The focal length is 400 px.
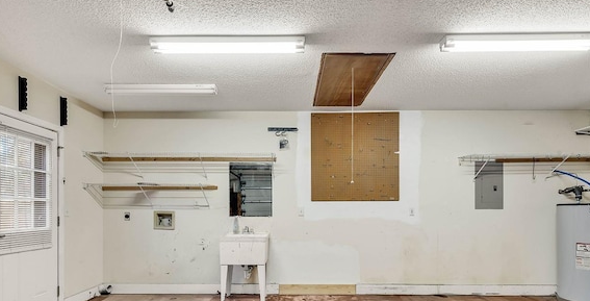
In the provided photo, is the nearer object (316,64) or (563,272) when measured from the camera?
(316,64)

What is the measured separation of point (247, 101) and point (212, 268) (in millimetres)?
2191

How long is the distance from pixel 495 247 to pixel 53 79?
5.45 meters

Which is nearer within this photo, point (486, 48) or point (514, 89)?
point (486, 48)

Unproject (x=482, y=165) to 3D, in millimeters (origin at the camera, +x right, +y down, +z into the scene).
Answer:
(2426, 190, 5230)

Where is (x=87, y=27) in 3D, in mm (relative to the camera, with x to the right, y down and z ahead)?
(-1386, -821, 2638)

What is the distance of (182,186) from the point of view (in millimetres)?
5163

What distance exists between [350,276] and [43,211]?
11.8 feet

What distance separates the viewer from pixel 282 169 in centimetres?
523

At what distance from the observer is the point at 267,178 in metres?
5.20

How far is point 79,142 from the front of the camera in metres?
4.62

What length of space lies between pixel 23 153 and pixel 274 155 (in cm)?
273

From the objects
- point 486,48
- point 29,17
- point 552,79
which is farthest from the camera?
point 552,79

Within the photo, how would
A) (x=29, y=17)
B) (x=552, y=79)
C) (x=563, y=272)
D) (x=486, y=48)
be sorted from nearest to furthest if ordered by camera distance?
(x=29, y=17)
(x=486, y=48)
(x=552, y=79)
(x=563, y=272)

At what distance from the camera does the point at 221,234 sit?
5.15 m

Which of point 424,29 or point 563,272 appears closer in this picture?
point 424,29

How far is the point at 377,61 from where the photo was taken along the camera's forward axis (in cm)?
334

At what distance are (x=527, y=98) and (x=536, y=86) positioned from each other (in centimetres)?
52

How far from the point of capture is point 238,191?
5193mm

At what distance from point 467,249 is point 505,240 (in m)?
0.49

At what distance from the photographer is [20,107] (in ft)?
11.6

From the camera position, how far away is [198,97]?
4.48 meters

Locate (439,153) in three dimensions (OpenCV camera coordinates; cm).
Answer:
(189, 4, 527)
